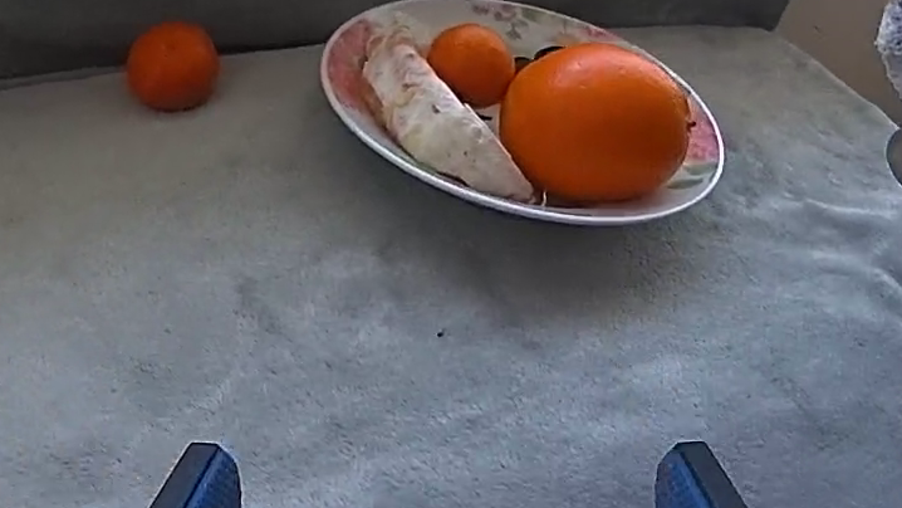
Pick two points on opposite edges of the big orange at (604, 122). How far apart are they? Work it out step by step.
Physical span ~ 7.4 cm
Opposite edges: (499, 122), (690, 122)
Apparent span = 690 - 499 = 191 px
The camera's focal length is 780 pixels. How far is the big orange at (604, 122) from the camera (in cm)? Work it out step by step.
Depth = focal length * physical span / apparent span = 780 * 7.4 / 191 = 30.2 cm
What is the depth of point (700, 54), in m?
0.472
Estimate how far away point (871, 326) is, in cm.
29.2
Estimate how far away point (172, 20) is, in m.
0.341
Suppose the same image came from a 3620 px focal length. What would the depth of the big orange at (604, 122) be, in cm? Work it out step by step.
Depth = focal length * physical span / apparent span = 3620 * 7.4 / 191 = 140.3 cm
